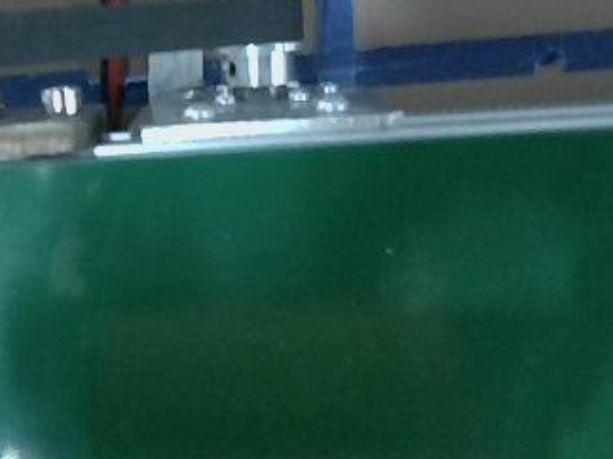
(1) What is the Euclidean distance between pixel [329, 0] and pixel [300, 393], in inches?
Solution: 4.0
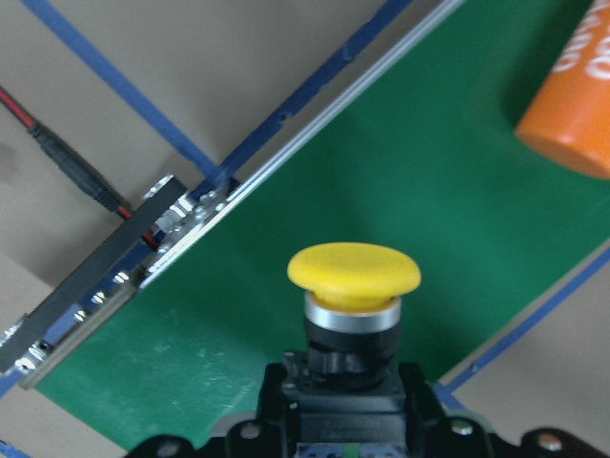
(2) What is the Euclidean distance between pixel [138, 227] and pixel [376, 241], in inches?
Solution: 4.7
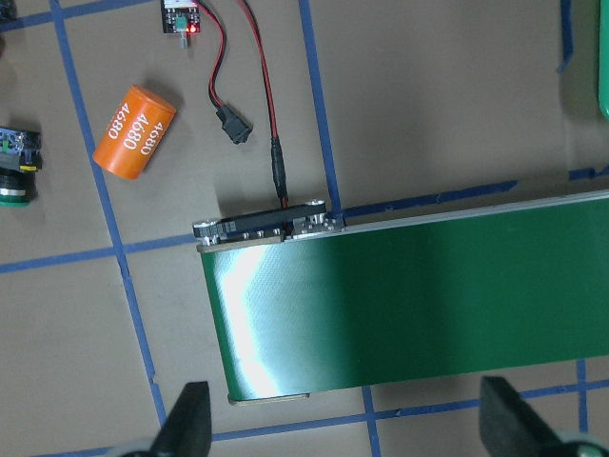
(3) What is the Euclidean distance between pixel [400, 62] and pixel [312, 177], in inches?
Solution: 5.5
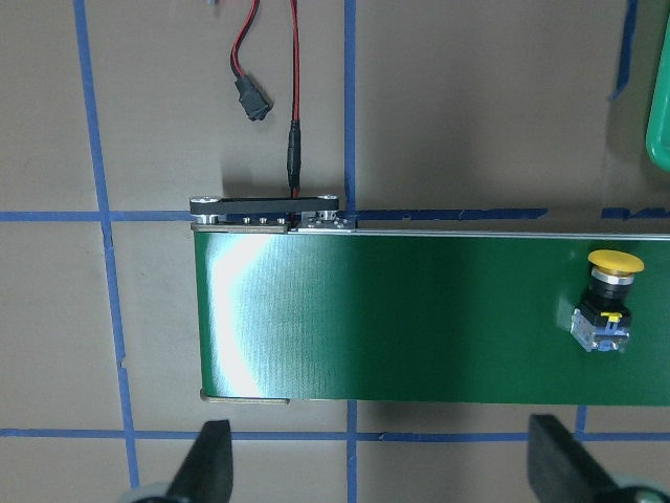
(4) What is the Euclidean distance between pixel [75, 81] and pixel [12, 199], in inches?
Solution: 5.3
